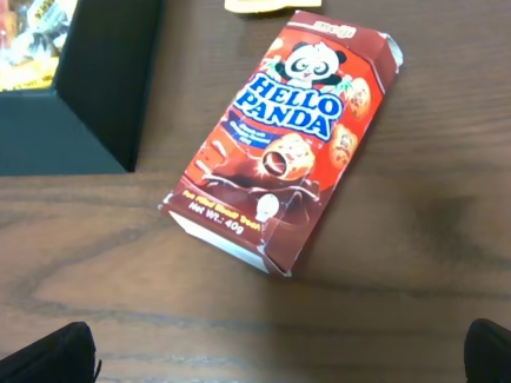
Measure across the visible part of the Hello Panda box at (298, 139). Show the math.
True size ~ 6.9 cm
Edges: (231, 103), (347, 165)
Size in pixels = sqrt((347 - 231)**2 + (165 - 103)**2) = 132 px
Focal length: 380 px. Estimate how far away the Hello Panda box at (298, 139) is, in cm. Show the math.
Distance = focal length * true size / size in pixels = 380 * 6.9 / 132 = 19.9 cm
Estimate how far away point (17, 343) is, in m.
0.203
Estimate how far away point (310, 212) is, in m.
0.182
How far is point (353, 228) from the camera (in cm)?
21.3
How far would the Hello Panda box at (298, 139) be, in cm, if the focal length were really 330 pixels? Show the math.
Distance = focal length * true size / size in pixels = 330 * 6.9 / 132 = 17.2 cm
